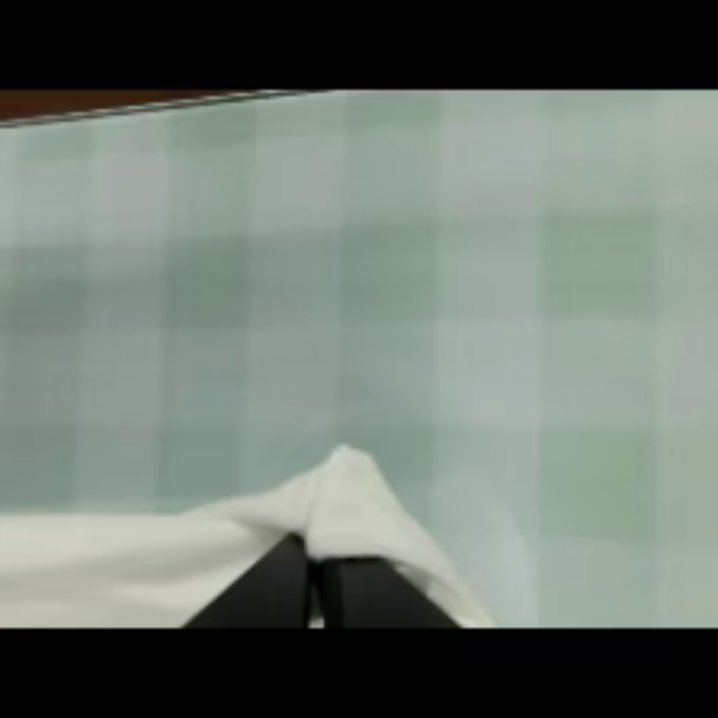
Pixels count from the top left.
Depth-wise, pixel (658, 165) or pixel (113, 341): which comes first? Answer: Pixel (658, 165)
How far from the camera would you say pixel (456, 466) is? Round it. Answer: 29 cm
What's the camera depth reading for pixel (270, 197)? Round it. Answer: 32 cm
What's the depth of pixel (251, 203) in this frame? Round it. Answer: 32 cm
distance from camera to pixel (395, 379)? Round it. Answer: 29 cm
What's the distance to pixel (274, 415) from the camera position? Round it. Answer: 30 cm
